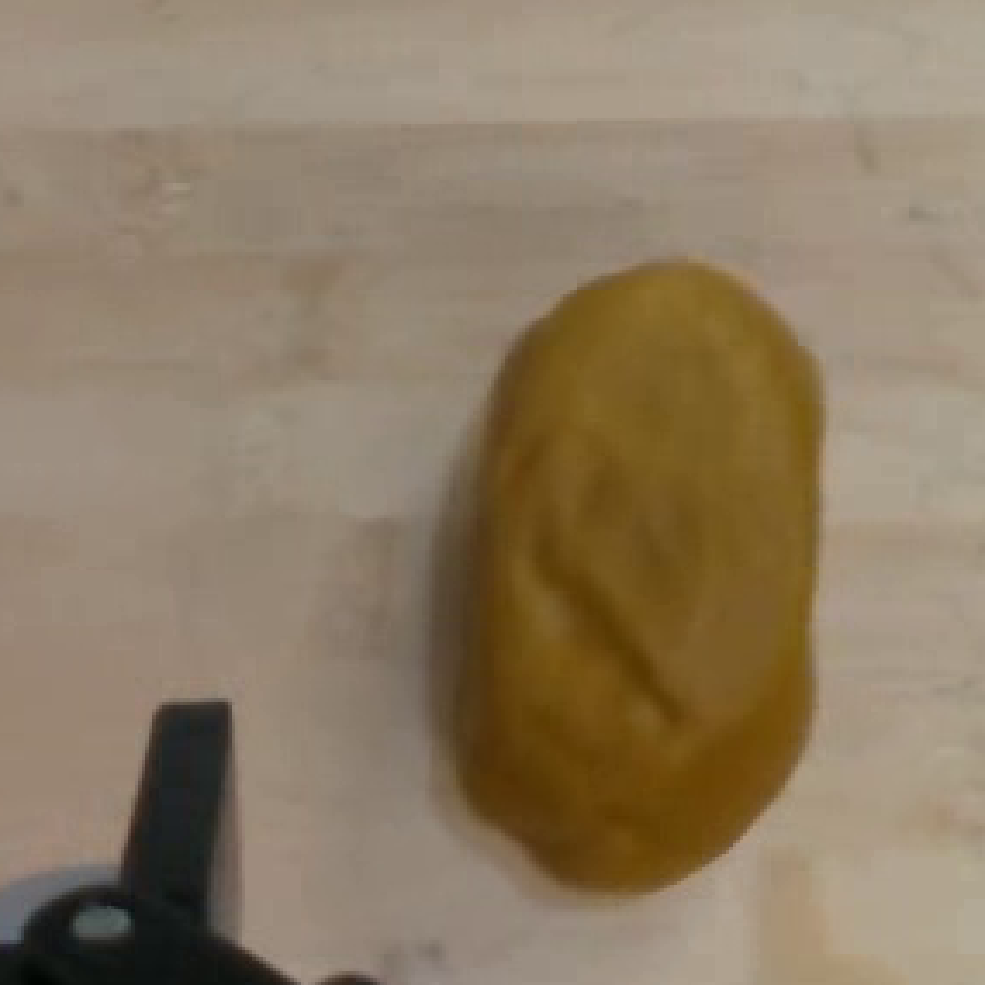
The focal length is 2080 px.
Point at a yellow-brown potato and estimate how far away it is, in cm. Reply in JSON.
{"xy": [634, 696], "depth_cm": 29.9}
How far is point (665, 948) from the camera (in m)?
0.33
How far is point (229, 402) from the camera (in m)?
0.37
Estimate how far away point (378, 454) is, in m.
0.37
